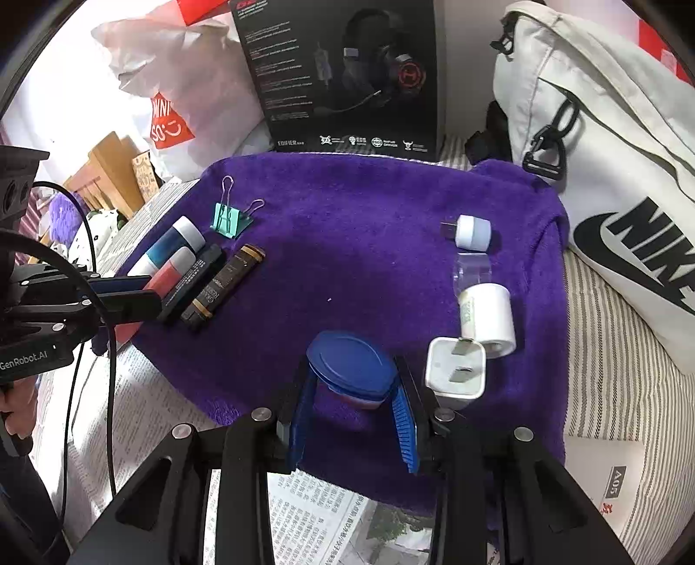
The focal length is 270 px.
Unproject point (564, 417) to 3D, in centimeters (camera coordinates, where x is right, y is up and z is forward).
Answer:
(9.0, -5.2, 7.9)

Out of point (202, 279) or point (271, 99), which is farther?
point (271, 99)

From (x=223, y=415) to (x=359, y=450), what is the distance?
67 millimetres

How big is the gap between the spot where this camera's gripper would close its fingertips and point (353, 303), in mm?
46

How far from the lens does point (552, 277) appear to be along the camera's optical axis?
12.1 cm

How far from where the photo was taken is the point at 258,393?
0.453 ft

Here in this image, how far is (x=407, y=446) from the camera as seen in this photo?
0.247 ft

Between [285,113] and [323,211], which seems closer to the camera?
[323,211]

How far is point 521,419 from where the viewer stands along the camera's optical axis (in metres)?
0.10

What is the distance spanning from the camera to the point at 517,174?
157 mm

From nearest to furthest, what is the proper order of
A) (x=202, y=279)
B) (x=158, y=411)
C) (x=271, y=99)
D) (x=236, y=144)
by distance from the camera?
1. (x=158, y=411)
2. (x=202, y=279)
3. (x=271, y=99)
4. (x=236, y=144)

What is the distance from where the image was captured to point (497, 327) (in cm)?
11.2

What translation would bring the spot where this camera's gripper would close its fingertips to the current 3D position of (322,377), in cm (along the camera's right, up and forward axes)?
(-1.3, 0.5, -3.0)

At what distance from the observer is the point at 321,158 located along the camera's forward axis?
0.21m

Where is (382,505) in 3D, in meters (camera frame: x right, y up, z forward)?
(0.014, -0.102, 0.101)

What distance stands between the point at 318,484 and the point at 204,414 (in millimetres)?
83

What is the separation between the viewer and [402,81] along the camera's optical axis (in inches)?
7.29

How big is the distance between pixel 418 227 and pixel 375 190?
5.0cm

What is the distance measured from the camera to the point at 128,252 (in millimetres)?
259

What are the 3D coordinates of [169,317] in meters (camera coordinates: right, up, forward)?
(-0.140, -0.016, 0.169)

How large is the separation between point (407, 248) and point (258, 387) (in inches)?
5.16

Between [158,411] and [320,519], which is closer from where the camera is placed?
[320,519]

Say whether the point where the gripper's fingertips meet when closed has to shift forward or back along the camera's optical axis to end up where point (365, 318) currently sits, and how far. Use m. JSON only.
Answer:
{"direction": "forward", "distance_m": 0.026}

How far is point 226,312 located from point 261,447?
0.13 meters

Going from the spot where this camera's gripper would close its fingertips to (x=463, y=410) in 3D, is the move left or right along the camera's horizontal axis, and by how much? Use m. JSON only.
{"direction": "right", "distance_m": 0.054}

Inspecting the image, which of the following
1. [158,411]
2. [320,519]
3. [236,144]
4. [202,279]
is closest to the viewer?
[320,519]

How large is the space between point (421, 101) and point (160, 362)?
0.970ft
